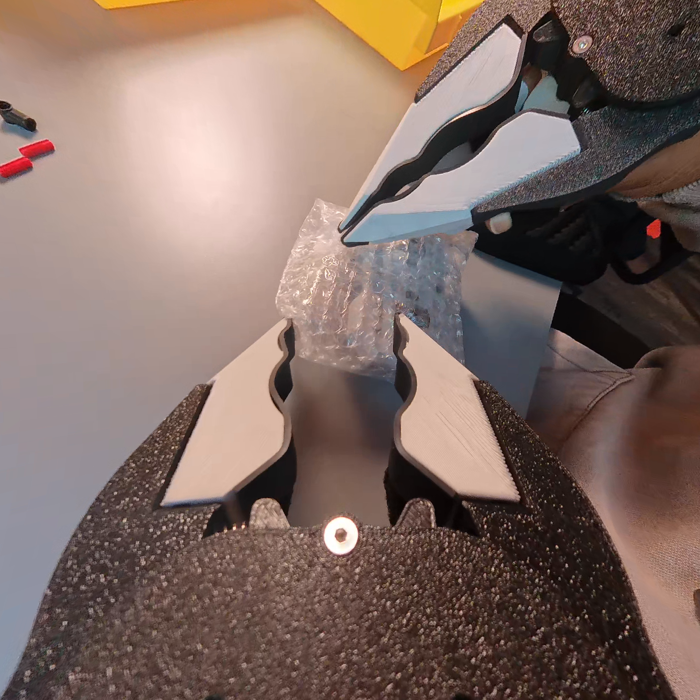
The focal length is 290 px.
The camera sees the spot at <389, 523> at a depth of 6 inches.
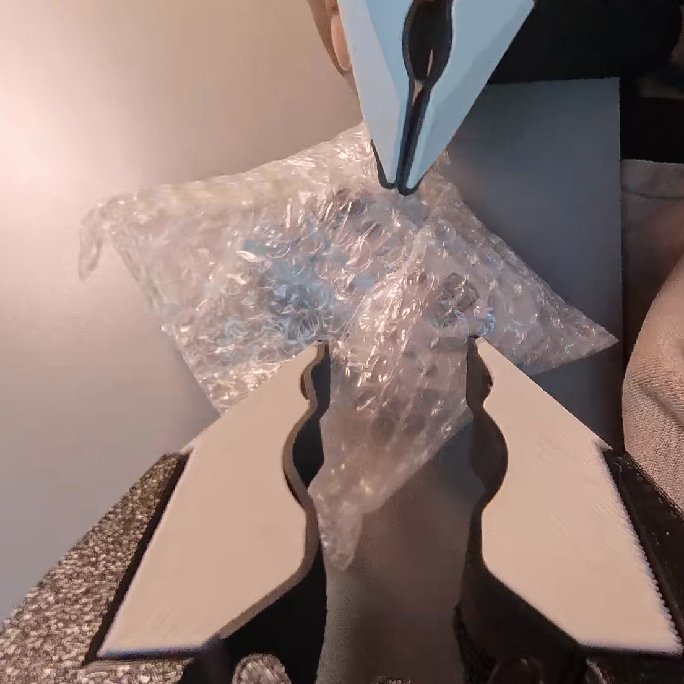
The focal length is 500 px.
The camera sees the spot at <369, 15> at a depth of 6 inches.
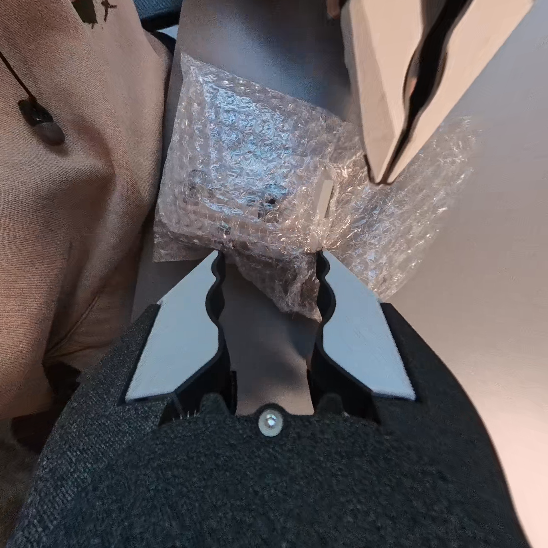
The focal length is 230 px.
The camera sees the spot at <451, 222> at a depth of 5 inches.
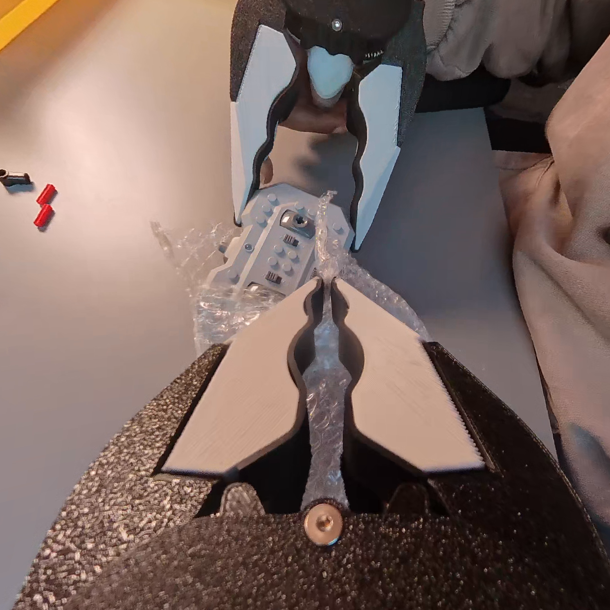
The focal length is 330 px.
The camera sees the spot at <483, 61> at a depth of 12 inches.
